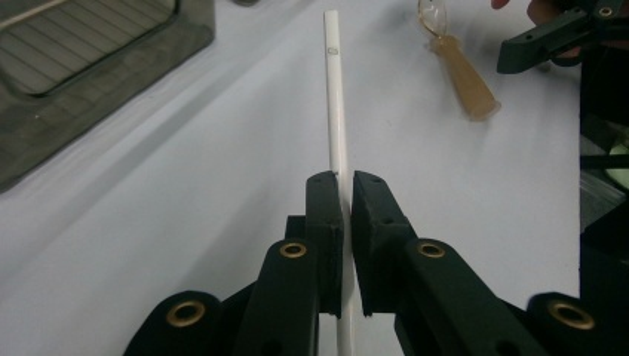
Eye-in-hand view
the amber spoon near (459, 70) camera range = 236 millimetres
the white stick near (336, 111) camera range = 116 millimetres
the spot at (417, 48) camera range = 258 millimetres
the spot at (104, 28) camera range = 192 millimetres
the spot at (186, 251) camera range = 140 millimetres
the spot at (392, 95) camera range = 222 millimetres
